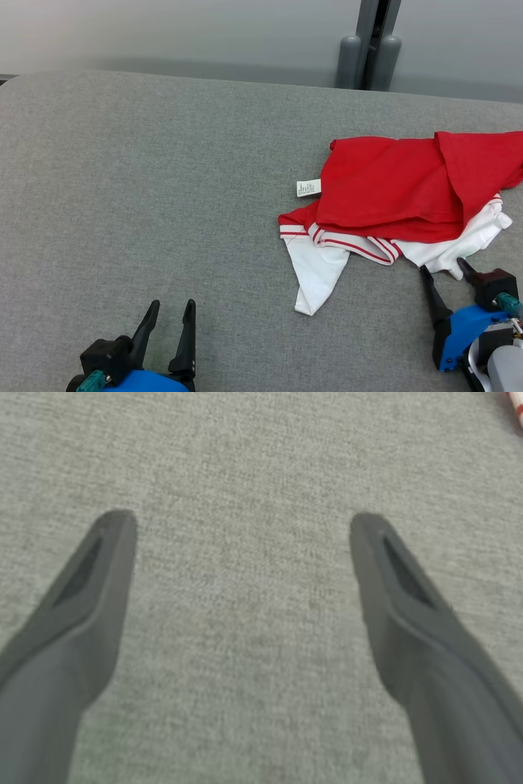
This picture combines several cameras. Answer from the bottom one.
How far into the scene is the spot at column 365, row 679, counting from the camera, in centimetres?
13.8
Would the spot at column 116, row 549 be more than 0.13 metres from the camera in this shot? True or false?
false
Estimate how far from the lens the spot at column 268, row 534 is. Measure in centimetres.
15.1
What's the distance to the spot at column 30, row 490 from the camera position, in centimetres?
13.9
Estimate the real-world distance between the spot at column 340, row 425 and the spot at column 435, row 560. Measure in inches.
2.2
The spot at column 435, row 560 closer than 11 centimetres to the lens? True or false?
false
